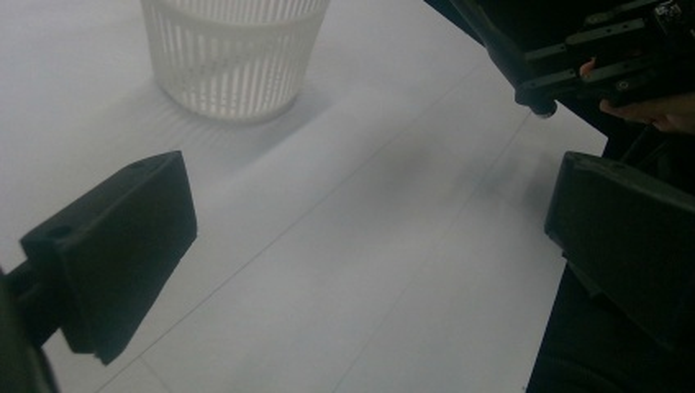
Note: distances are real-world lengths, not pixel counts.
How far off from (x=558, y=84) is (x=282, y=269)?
0.241 meters

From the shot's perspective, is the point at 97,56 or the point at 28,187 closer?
the point at 28,187

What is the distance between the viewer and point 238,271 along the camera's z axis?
22.8 centimetres

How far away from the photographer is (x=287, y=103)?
311 millimetres

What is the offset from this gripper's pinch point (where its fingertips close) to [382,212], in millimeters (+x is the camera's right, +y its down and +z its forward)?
(24, 17, 185)

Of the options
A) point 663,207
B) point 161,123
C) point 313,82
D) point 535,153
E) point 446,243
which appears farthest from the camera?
point 535,153

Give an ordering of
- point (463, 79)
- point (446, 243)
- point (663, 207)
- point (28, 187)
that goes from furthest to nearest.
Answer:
point (463, 79) → point (446, 243) → point (28, 187) → point (663, 207)

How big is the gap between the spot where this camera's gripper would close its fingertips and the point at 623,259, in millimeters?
65

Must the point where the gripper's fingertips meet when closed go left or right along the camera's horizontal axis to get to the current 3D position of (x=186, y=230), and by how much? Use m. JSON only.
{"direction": "left", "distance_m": 0.042}

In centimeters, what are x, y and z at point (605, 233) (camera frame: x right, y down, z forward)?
(5.4, 0.8, 7.4)

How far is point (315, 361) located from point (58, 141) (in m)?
0.219

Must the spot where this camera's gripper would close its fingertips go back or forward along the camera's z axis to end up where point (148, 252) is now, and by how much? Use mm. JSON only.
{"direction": "back", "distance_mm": 37}

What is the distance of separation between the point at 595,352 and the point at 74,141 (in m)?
0.423

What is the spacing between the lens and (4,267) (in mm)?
187

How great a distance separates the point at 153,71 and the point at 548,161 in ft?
1.381

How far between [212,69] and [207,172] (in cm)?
7.2

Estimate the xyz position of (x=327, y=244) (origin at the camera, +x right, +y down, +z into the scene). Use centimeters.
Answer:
(-1.5, 3.5, 25.9)

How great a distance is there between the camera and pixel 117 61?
28.3 centimetres

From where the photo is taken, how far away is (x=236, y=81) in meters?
0.248

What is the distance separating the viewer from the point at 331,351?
0.221 metres

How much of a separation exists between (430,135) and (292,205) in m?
0.176

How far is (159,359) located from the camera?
0.618 ft

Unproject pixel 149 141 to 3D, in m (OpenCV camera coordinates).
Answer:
(-0.142, -0.040, 0.255)

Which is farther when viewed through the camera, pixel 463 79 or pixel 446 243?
pixel 463 79

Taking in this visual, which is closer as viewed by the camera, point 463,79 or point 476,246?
point 476,246

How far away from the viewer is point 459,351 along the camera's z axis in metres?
0.250

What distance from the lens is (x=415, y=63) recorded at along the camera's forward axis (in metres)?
0.432
